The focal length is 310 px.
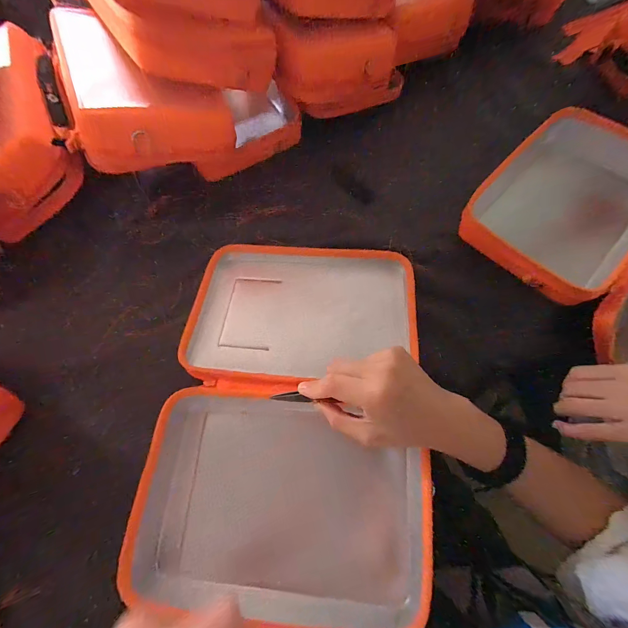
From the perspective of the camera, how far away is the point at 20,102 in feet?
1.354

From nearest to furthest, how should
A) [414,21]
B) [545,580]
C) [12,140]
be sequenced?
[545,580], [12,140], [414,21]

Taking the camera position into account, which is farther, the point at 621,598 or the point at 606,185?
the point at 606,185

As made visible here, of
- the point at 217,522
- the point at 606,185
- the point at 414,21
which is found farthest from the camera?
the point at 414,21

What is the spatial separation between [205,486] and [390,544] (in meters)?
0.227

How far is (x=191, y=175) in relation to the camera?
48.8 centimetres

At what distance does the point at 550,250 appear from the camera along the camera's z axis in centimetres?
53.1

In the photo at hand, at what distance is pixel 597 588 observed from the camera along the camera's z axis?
0.234m

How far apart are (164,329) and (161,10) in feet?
1.214

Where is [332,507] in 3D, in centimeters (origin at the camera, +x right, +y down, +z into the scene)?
(2.3, 24.1, 37.5)

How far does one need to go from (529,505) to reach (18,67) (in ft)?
2.584

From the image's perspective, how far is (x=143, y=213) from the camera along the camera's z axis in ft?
1.593

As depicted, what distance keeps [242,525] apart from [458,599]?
23.0 centimetres

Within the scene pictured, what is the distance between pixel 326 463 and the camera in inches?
15.47

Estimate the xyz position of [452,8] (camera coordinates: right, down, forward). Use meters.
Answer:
(0.229, -0.500, 0.532)

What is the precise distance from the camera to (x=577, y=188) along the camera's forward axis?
48.7 centimetres

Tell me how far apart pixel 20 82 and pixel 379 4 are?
1.582ft

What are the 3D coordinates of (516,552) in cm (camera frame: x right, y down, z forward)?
(18.9, 22.4, 27.5)

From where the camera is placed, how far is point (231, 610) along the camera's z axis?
156 millimetres

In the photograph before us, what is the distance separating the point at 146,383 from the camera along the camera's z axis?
1.478ft

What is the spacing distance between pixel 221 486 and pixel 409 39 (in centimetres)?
74.8

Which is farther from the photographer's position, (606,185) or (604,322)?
(606,185)
